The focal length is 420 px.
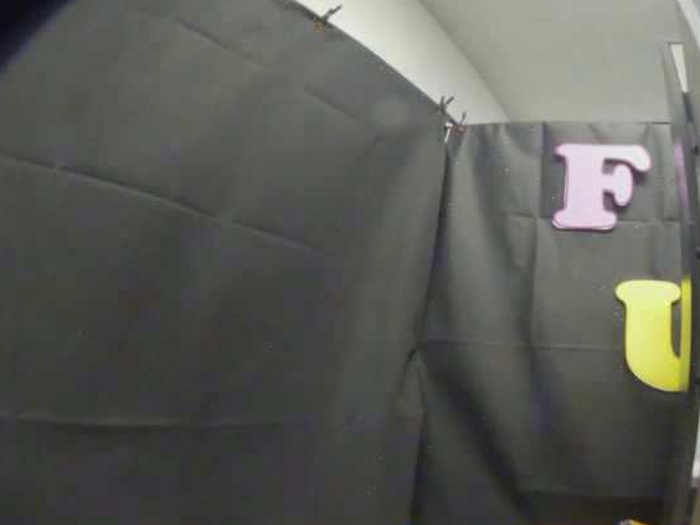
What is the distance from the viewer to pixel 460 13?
2101mm

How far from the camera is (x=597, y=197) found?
1027 mm

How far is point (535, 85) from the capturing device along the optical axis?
2516 millimetres

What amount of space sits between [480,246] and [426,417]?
57.7 centimetres

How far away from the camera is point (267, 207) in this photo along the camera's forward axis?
86.5 cm

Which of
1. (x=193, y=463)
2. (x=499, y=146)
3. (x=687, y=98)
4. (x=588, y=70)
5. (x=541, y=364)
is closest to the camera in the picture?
(x=687, y=98)

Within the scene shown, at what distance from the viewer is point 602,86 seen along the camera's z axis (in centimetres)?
224.2

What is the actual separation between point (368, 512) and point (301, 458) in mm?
265

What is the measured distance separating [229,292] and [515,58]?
257.4 centimetres

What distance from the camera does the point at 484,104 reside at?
8.513 ft

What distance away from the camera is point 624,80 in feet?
6.83

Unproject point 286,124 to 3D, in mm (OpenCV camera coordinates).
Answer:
(-173, -362, 919)

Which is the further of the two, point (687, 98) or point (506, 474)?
point (506, 474)

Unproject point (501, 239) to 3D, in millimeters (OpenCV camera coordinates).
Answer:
(431, -80, 1130)

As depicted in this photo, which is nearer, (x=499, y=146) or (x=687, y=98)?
(x=687, y=98)

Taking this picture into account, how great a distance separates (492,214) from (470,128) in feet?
1.44

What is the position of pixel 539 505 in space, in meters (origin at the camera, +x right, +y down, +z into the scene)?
(0.431, 0.699, 0.785)

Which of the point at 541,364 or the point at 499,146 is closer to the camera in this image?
the point at 541,364

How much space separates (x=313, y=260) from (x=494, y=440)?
2.242 ft

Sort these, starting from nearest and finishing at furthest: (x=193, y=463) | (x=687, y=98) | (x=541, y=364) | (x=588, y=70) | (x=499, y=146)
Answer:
(x=687, y=98) → (x=193, y=463) → (x=541, y=364) → (x=499, y=146) → (x=588, y=70)

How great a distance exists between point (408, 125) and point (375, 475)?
114.7 centimetres

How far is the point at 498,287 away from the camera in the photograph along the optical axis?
3.511ft

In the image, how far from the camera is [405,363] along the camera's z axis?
1.06 meters
